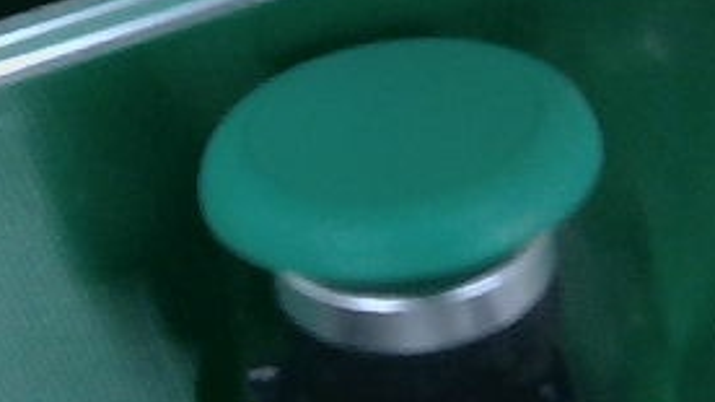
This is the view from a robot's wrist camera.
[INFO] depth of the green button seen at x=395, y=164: 12.1 cm.
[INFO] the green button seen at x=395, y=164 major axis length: 4.1 cm.
